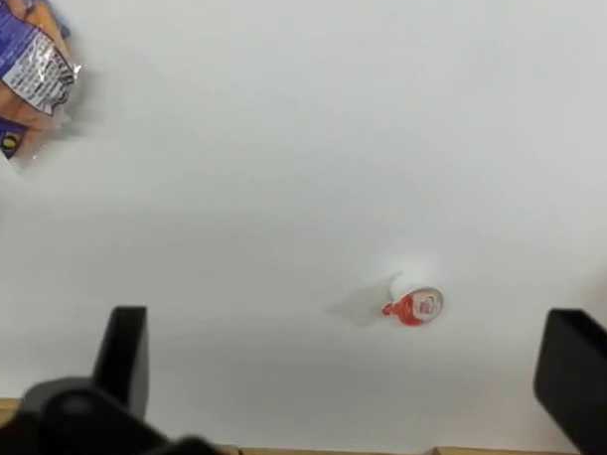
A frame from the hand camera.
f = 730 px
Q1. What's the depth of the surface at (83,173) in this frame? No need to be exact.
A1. 18 inches

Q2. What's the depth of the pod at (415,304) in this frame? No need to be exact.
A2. 21 inches

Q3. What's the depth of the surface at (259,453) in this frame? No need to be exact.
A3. 23 inches

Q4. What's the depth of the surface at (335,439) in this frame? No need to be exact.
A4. 24 inches

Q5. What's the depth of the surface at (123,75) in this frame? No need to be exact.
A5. 17 inches

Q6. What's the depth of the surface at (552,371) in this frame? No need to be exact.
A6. 6 inches

